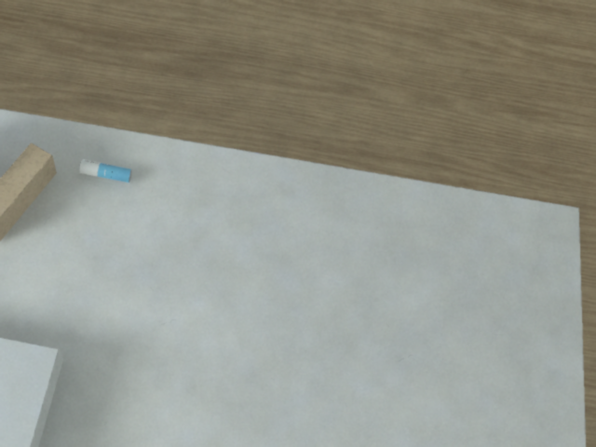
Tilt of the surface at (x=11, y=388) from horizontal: 0 deg
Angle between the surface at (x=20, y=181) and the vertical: 90 deg
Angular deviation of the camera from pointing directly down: 25 deg
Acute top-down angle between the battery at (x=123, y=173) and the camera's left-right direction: 9 deg
